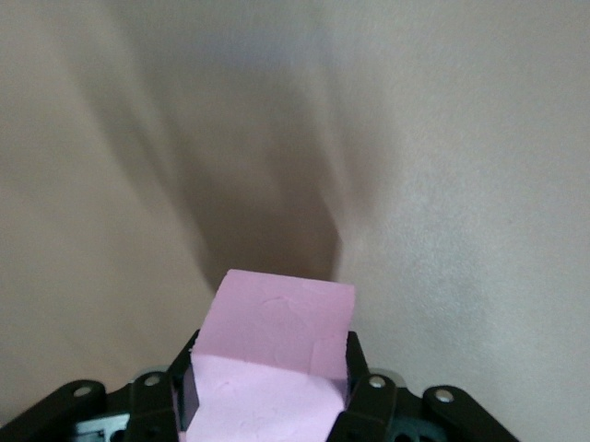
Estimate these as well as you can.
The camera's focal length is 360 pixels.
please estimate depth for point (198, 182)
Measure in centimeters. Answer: 19.3cm
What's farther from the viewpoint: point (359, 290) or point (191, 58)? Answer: point (359, 290)
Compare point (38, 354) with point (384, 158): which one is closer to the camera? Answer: point (384, 158)
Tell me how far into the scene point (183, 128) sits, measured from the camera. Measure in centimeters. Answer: 18.3cm
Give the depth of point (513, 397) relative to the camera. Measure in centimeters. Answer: 21.9cm
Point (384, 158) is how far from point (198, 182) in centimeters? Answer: 9.8cm
